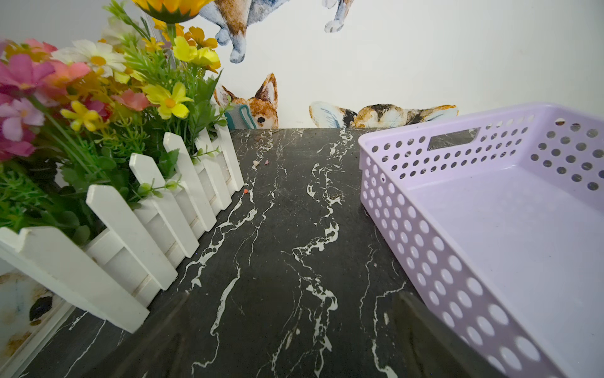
Query: From where the camera sits, does the spot at column 428, row 135 lie nearer than the spot at column 152, row 282?
[A] No
[B] Yes
Result: A
Query: distance camera the spot at column 274, row 339
[A] 9.4 cm
[B] 17.1 cm
[C] 31.2 cm
Result: B
Query: What is the depth value of the spot at column 234, row 215?
[A] 44.8 cm
[B] 27.9 cm
Result: B
Query: How much extra depth does the spot at column 248, row 144 have over the spot at column 487, row 343?
[A] 11.0 cm
[B] 30.6 cm
[C] 18.4 cm
[D] 6.6 cm
Result: B
Query: What distance is the spot at column 273, row 336 from the camera at?
[A] 17.2 cm
[B] 11.8 cm
[C] 8.1 cm
Result: A
